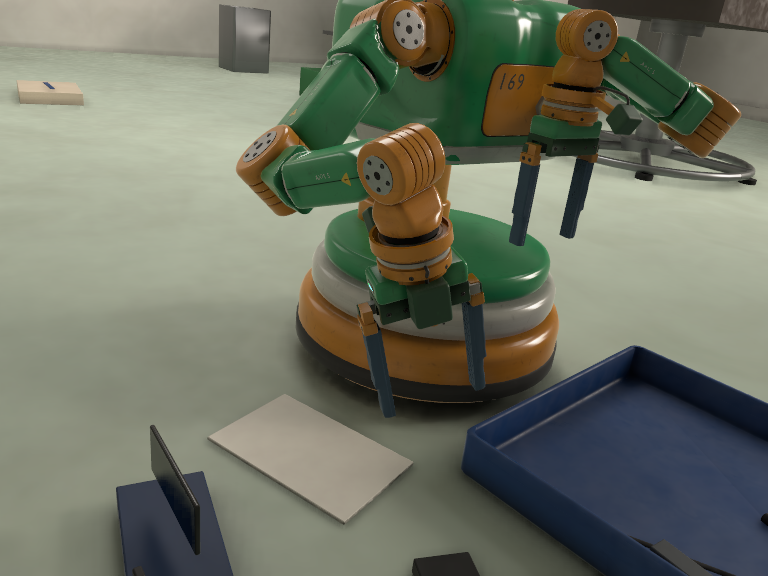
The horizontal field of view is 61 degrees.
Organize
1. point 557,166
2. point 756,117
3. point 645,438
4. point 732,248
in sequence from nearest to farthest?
point 645,438, point 732,248, point 557,166, point 756,117

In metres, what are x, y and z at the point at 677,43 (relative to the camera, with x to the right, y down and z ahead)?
(1.251, -1.042, 2.784)

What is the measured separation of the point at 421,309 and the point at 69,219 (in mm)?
1227

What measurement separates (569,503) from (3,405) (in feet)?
2.304

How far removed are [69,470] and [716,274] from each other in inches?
59.04

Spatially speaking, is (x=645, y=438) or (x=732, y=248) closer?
(x=645, y=438)

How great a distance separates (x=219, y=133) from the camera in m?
2.558

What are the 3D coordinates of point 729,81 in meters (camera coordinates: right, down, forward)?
(2.972, -1.776, 5.618)

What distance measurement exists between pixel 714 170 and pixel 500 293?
241.4 centimetres

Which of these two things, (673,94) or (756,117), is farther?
(756,117)

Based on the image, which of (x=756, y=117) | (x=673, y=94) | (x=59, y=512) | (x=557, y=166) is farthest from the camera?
(x=756, y=117)

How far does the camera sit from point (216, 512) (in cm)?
70.4

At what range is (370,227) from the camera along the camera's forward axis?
0.611m

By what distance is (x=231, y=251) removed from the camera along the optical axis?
141.4 centimetres

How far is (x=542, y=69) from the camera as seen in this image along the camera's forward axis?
32.75 inches

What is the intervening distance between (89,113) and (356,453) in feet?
7.710

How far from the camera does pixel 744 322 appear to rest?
1359 mm

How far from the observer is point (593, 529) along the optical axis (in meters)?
0.676

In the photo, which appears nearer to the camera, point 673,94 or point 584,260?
point 673,94

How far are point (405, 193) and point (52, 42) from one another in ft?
16.576

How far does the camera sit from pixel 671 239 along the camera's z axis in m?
1.873

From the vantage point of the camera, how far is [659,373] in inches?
40.92

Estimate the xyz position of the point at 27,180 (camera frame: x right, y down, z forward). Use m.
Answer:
(-0.942, -0.284, 1.725)
